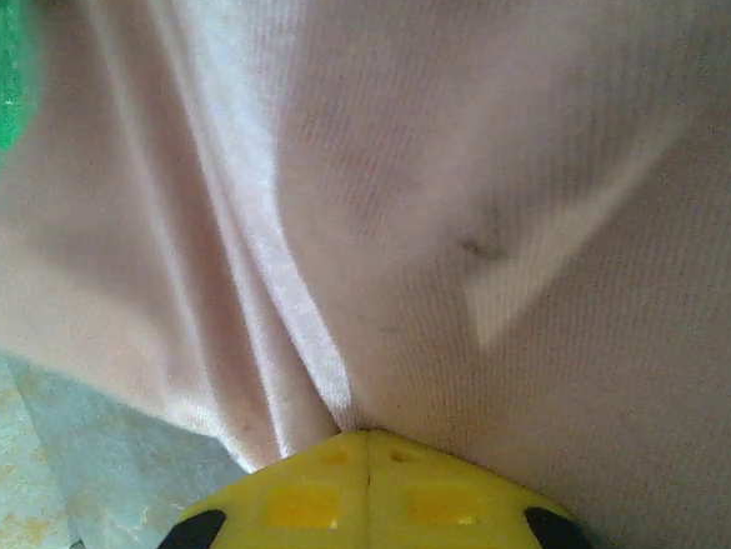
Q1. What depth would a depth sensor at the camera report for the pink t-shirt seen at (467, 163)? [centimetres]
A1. Roughly 6.7 centimetres

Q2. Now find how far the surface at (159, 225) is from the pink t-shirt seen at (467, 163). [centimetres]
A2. Roughly 9.8 centimetres

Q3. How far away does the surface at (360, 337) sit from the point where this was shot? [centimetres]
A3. Roughly 8.8 centimetres

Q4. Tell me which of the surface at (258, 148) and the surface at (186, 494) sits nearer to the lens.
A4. The surface at (258, 148)

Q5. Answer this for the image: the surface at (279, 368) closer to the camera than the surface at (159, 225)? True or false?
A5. True

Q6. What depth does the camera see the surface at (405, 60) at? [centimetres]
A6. Roughly 6.9 centimetres

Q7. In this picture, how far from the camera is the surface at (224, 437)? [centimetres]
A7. Roughly 14.0 centimetres

